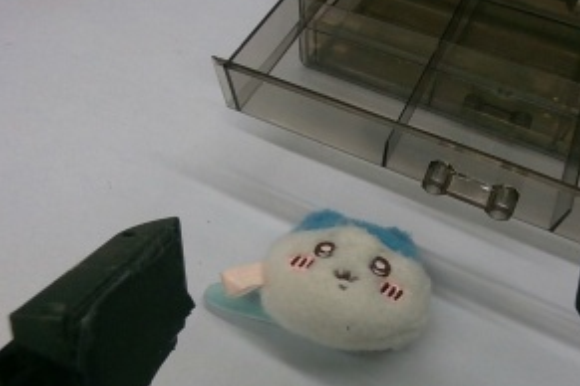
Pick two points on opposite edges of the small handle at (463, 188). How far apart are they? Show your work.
Physical size: about 3.4 cm
Opposite edges: (424, 174), (514, 207)
Size in the image = sqrt((514 - 424)^2 + (207 - 174)^2) = 96 px
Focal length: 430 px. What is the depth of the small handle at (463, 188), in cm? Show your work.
Distance from the camera = focal length * physical size / size in the image = 430 * 3.4 / 96 = 15.2 cm
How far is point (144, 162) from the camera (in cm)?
22.1
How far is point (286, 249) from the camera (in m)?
0.163
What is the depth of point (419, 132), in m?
0.157
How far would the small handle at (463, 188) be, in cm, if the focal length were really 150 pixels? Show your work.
Distance from the camera = focal length * physical size / size in the image = 150 * 3.4 / 96 = 5.3 cm
